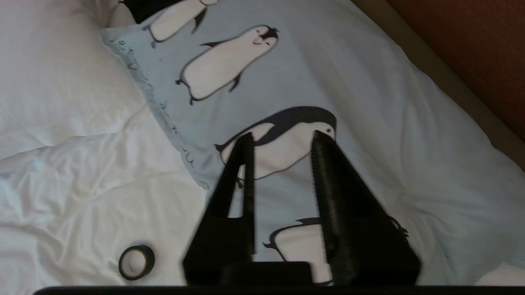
**For a 9.3 cm opening, is the small black tape roll narrow enough? Yes or no?**
Yes

**What's the spatial distance between the pale blue penguin pillow near (276,69) and the small black tape roll near (130,273)? Tell me briefly.**
Around 41.1 cm.

**Please compare the small black tape roll and the pale blue penguin pillow near (276,69) and say which is nearer to the camera. Tell me briefly.**
The pale blue penguin pillow.

